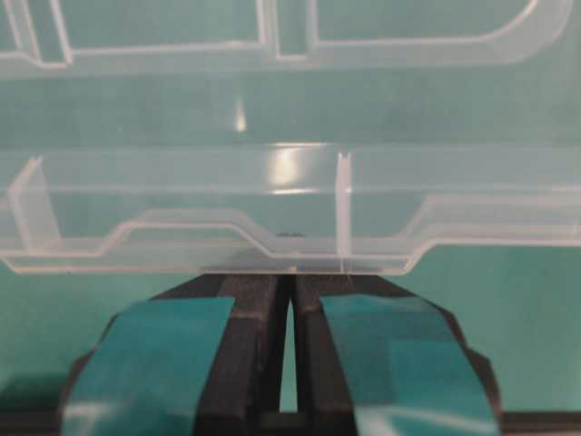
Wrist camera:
Input: How far is pixel (522, 403) away from pixel (264, 288) in cm?
Output: 33.7
Input: Is pixel (36, 299) at a shallower depth than pixel (264, 288)? Answer yes or no.
Output: no
Input: So how far is pixel (36, 299) from pixel (330, 361) in cm?
Output: 28.5
Input: In three-dimensional space, how far apart are pixel (248, 281) and pixel (562, 292) in cm?
Output: 29.2
Input: In this picture, how far from the camera is pixel (248, 281) in cm?
Output: 10.5
Input: Relative to pixel (330, 361), how far back does pixel (522, 403) sit in cm?
Output: 30.0
Input: depth from camera for pixel (320, 335)
Use cm.
Output: 8.2
Input: More than 80 centimetres between the camera and pixel (562, 292)? Answer yes or no.
Output: no
